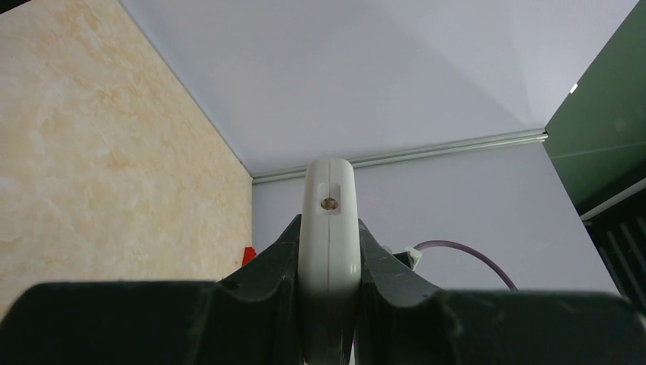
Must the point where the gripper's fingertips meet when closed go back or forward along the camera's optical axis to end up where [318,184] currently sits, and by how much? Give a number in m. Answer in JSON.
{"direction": "back", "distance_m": 0.040}

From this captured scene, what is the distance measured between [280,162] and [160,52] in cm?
48.7

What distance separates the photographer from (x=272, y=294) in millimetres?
65

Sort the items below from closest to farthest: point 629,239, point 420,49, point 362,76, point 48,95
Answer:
point 48,95 < point 420,49 < point 362,76 < point 629,239

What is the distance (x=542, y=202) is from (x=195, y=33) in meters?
1.000

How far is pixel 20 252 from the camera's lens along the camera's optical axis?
1.004 feet

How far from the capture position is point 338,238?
0.095m

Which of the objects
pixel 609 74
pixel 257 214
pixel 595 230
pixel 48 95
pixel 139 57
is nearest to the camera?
pixel 48 95

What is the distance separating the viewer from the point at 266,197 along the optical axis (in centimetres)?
108.1

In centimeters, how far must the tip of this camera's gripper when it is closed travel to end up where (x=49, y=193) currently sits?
35.4

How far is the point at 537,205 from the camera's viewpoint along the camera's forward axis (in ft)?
3.128

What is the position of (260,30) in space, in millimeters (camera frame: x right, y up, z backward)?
(-130, 290, -625)

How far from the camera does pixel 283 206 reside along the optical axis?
1059mm

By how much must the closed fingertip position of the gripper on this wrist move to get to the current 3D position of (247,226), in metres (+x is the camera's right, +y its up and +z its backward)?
(-0.230, -0.106, -0.793)

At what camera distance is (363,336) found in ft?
0.308

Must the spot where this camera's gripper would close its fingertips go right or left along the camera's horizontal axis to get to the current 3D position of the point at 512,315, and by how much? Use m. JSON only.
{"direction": "right", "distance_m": 0.018}

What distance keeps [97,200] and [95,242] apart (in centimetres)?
5.3

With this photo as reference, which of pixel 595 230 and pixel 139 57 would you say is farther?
pixel 595 230

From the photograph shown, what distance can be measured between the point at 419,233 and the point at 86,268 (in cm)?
80.3

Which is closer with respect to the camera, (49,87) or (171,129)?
(49,87)

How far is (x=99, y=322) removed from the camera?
0.032 m

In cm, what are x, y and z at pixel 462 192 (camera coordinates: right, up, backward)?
(41.0, -2.9, -100.2)

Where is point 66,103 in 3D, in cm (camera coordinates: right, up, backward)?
(-30.8, 9.3, -38.3)

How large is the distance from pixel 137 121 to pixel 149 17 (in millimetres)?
204

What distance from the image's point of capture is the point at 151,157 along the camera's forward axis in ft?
1.753

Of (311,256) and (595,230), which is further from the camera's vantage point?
(595,230)
